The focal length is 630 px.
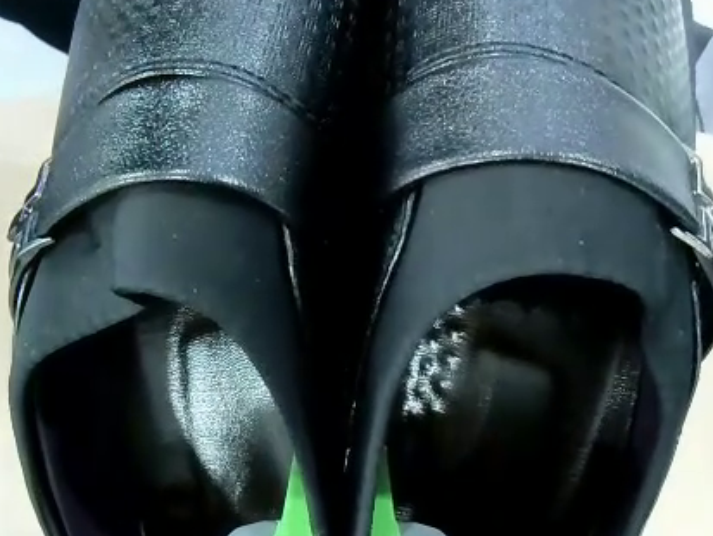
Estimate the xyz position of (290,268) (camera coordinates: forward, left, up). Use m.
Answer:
(0.111, 0.012, 0.000)

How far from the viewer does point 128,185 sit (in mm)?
108

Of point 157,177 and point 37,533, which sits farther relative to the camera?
point 37,533

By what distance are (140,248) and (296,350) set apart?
0.033m

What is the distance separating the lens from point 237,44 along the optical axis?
11.7cm

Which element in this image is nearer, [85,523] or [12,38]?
[85,523]

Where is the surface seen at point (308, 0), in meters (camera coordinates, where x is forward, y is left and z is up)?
(0.125, 0.010, 0.057)

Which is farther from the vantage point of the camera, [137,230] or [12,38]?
[12,38]

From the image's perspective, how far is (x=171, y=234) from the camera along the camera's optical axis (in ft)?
0.344

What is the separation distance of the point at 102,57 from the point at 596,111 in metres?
0.101

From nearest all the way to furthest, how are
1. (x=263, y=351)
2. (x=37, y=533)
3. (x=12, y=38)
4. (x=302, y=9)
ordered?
1. (x=263, y=351)
2. (x=302, y=9)
3. (x=37, y=533)
4. (x=12, y=38)

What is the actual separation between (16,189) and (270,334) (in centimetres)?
28.1

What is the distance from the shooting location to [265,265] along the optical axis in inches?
4.20

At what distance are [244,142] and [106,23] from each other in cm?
4.7

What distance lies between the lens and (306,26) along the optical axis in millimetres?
124

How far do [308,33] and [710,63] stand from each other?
1288mm

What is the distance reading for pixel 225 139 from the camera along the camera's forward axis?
112 mm

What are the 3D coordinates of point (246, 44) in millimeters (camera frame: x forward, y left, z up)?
(118, 21, 45)

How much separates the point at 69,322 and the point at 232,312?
3.3 cm

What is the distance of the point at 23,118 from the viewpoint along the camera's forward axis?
0.323 m

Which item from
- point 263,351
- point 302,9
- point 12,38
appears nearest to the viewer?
point 263,351

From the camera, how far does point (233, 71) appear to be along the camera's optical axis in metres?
0.117

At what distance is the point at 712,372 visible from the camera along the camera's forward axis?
27.5cm
